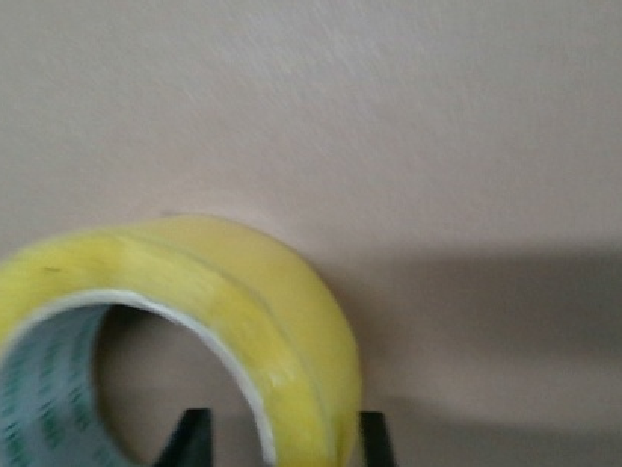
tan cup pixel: no tan cup in this image
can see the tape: yes
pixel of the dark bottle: can't see any dark bottle
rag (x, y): not in the image
